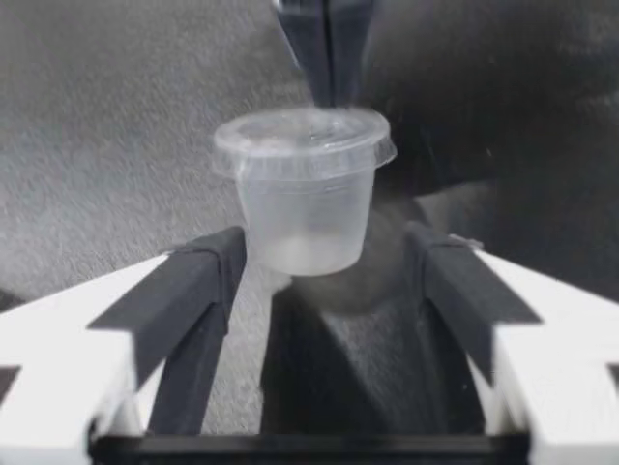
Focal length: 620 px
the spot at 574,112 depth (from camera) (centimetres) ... 16.4
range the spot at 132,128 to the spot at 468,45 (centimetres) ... 11.4
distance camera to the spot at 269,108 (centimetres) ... 19.6
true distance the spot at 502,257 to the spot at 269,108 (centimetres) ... 8.7
